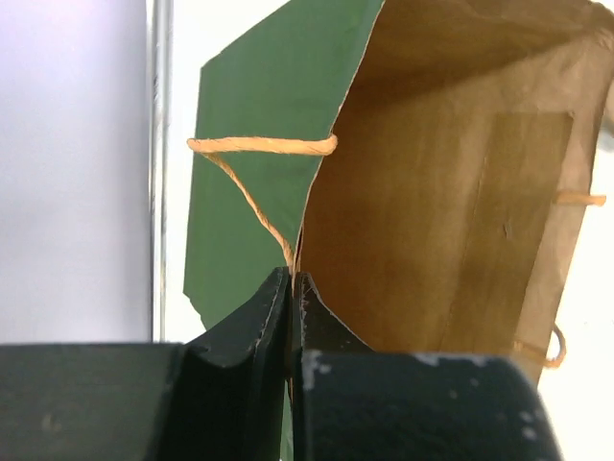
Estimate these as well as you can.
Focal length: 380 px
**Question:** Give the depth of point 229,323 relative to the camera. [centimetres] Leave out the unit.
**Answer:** 9.1

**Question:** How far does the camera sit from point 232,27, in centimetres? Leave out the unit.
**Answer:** 44.5

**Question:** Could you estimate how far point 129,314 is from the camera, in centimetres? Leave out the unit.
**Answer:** 51.2

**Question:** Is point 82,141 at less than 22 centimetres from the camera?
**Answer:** no

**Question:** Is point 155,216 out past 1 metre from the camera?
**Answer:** no

